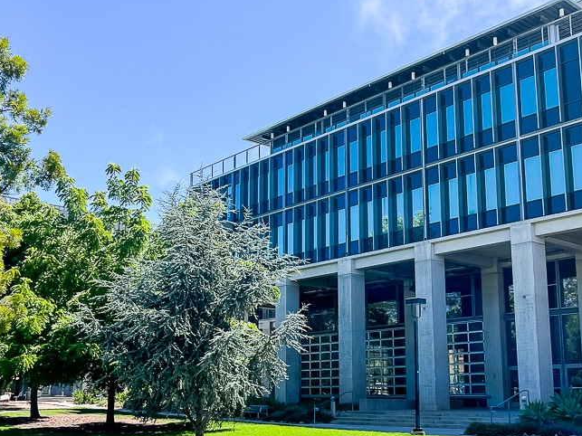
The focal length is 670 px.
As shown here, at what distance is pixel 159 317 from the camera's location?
15.2 metres

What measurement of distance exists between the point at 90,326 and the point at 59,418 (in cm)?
1586

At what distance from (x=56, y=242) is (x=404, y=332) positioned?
2232cm

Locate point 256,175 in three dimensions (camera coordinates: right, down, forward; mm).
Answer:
(-2305, -2817, 44600)

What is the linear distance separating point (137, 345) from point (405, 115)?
23318 mm

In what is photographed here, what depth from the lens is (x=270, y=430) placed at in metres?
25.3

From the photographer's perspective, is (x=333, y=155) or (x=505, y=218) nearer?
(x=505, y=218)

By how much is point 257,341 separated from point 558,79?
19.7 metres

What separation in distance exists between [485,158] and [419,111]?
4.96 m

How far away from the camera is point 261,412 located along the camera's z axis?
1331 inches

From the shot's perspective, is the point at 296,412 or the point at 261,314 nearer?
the point at 296,412

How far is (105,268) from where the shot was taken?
23907 mm

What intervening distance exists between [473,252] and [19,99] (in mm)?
23599

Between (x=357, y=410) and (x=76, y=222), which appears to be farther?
(x=357, y=410)

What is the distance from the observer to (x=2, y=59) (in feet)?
57.3

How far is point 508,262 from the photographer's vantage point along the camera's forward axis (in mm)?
35119

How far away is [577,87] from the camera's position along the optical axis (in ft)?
92.5

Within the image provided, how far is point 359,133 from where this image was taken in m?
37.6

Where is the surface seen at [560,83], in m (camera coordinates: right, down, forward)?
(11.43, -5.70, 28.61)

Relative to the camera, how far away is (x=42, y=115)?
729 inches

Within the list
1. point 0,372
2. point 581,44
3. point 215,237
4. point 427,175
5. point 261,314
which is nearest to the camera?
point 215,237

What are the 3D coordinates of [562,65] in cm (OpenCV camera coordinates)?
(1155, -649, 2872)

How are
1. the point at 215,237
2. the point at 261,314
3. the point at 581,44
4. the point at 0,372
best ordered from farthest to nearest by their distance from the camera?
the point at 261,314, the point at 581,44, the point at 0,372, the point at 215,237
